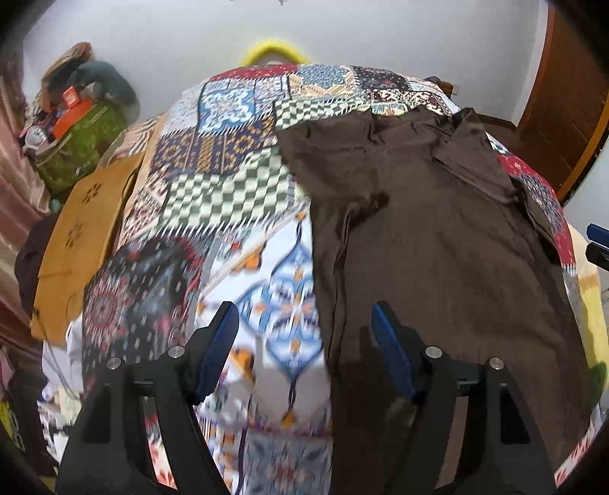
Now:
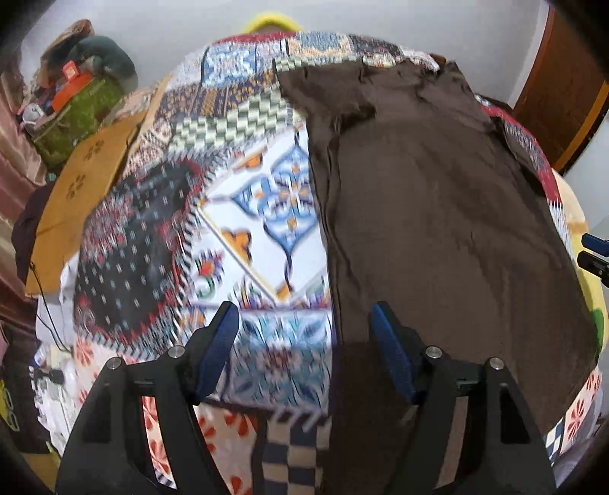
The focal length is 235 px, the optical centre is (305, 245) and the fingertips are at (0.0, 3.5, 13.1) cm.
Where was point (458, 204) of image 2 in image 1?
[469, 312]
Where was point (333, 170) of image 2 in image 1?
[339, 296]
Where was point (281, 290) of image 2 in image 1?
[285, 417]
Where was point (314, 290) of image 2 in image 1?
[317, 421]
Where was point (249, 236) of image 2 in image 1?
[252, 356]
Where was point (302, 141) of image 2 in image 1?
[305, 236]
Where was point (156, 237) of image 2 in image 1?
[157, 332]
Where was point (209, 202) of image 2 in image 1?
[208, 309]
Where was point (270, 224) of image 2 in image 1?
[273, 344]
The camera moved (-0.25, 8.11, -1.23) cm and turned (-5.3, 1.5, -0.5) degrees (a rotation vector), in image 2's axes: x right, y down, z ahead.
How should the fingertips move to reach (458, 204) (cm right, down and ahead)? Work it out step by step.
Same point in image 1: (469, 312)
Lens distortion: too large to triangulate
Depth by eye ~ 16.7 cm
Right of the camera ~ 13.0 cm
Down from the camera ~ -3.5 cm
Offset = (right, down, depth) - fingertips = (13.0, -3.5, 16.7) - (0.0, 3.5, 13.1) = (13.0, -7.0, 3.6) cm
Would the fingertips close on that exact spot? no
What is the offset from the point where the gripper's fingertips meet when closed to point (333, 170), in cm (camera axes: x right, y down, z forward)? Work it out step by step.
Same point in image 1: (339, 296)
Lens distortion: small
With the camera's turn undone = (339, 296) rotated by (5.3, -1.5, 0.5) degrees = (332, 274)
Shift in y = 274 - 170 = 104 px
Pixels from centre = 274 - 245 = 29 px
Depth = (focal length * move down - pixels from centre * move ahead) / shift = (235 * 8.11 - 29 * (-1.23)) / 104 = (1905.85 - (-35.67)) / 104 = 1941.52 / 104 = 18.7 cm
Right of the camera ~ 2.3 cm
Down from the camera ~ -6.3 cm
Offset = (right, down, depth) - fingertips = (2.3, -6.3, 18.7) - (0.0, 3.5, 13.1) = (2.3, -9.8, 5.6) cm
Would the fingertips close on that exact spot? no
